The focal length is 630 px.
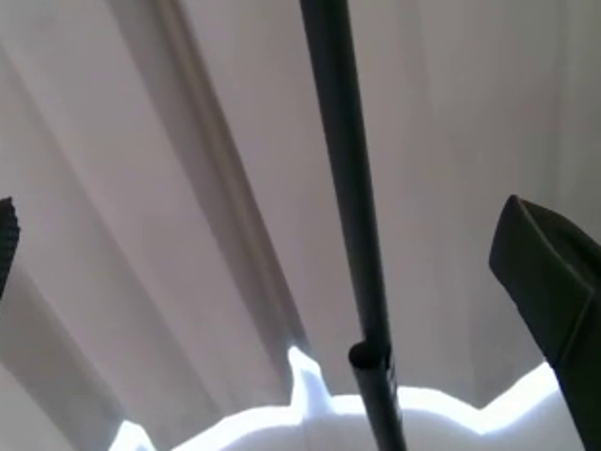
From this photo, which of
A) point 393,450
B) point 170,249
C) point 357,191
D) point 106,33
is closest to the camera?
point 357,191

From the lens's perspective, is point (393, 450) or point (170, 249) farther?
point (170, 249)

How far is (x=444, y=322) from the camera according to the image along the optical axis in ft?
3.30

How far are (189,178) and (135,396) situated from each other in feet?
1.48

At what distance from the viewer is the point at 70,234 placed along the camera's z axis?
0.79 metres

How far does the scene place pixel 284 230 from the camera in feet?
2.92

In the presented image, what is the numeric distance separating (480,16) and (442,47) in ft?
0.15

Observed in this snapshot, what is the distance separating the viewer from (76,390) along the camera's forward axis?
3.301ft

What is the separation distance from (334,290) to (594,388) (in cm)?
77.6

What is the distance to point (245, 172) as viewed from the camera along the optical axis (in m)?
0.82

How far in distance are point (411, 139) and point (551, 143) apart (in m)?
0.18

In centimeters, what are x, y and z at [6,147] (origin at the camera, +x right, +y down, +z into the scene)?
(-33.9, -9.1, 68.5)

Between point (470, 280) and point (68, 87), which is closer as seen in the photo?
point (68, 87)

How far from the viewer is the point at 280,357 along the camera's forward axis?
1090 mm

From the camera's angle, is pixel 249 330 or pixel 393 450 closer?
pixel 393 450

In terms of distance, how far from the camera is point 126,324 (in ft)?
3.02

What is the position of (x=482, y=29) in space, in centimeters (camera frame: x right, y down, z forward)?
(18.9, -20.8, 70.3)

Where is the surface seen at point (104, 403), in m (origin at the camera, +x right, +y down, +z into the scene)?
(-0.339, 0.311, 1.046)

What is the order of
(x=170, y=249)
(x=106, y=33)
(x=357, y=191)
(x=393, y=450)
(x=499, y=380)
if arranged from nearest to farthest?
(x=357, y=191), (x=393, y=450), (x=106, y=33), (x=170, y=249), (x=499, y=380)

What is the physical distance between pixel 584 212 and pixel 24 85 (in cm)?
74.7

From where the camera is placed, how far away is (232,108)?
0.75 m

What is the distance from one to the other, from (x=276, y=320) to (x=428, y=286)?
247 millimetres

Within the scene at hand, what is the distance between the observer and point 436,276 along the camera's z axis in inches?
36.83
